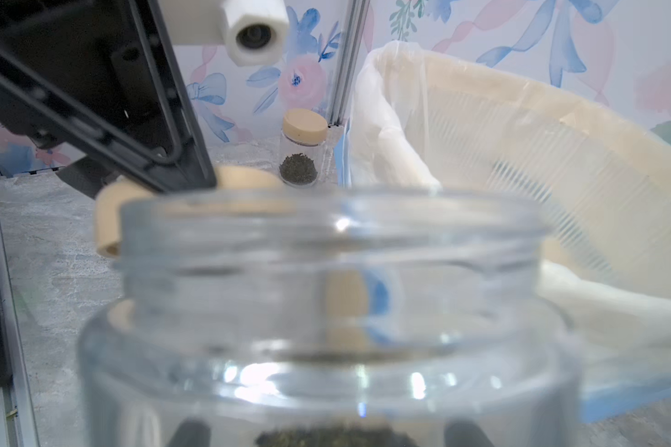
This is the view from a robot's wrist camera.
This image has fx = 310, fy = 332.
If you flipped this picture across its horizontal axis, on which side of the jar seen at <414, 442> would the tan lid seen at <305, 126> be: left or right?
Left.
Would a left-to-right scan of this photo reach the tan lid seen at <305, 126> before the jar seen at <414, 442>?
Yes.
